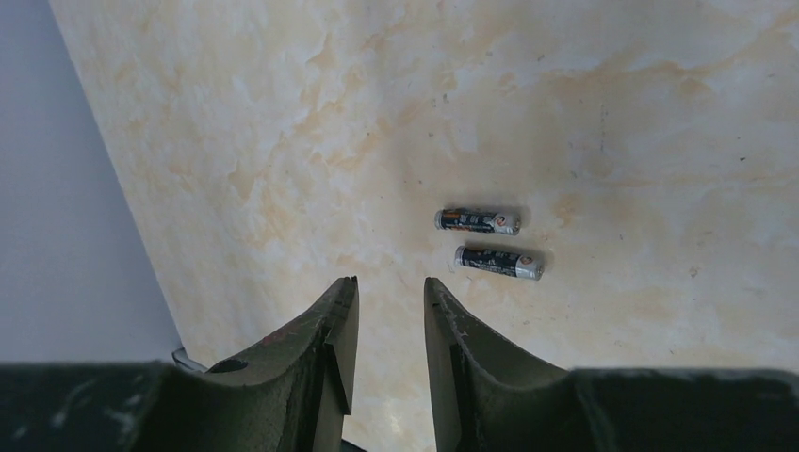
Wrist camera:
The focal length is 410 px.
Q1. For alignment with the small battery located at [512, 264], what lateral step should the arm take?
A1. 5.5 centimetres to the right

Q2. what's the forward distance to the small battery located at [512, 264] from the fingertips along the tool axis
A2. approximately 2.6 centimetres

